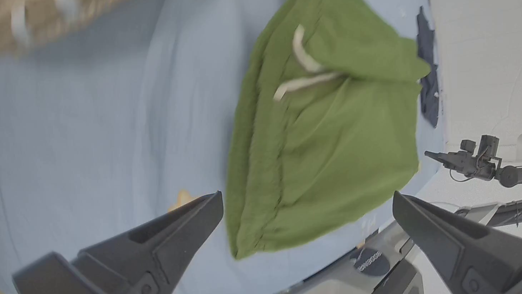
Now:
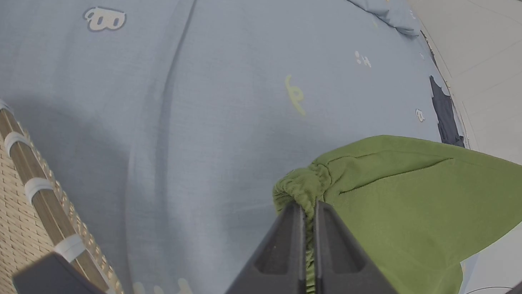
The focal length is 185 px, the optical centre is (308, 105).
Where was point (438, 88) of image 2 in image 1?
[425, 20]
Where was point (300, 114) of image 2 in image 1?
out of view
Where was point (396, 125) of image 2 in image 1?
out of view
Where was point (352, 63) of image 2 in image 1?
out of view
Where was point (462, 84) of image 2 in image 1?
[449, 30]
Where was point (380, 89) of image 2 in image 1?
out of view
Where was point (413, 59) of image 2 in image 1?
out of view
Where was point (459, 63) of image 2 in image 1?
[451, 12]
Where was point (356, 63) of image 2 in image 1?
out of view
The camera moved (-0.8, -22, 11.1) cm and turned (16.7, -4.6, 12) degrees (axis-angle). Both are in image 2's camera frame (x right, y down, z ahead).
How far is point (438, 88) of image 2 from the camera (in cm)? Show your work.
Same point in image 1: (425, 20)
Lens distortion: too large to triangulate
Depth ≈ 66.0 cm
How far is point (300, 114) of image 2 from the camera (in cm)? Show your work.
Same point in image 1: out of view, so can't triangulate
Depth ≈ 21.5 cm
